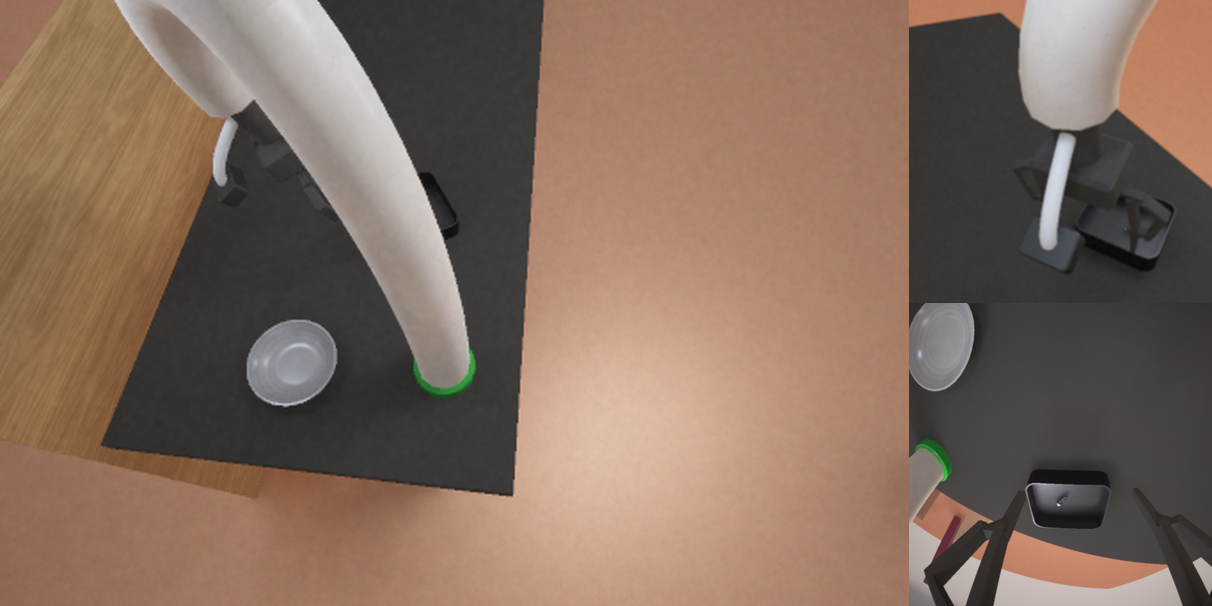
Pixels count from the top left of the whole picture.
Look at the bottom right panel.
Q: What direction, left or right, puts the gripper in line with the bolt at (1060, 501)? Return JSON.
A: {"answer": "left"}
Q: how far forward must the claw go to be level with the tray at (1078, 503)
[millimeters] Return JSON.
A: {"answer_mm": 123}
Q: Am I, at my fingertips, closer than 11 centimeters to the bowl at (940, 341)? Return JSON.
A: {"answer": false}
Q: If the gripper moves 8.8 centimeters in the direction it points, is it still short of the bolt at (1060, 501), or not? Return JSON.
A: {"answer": true}
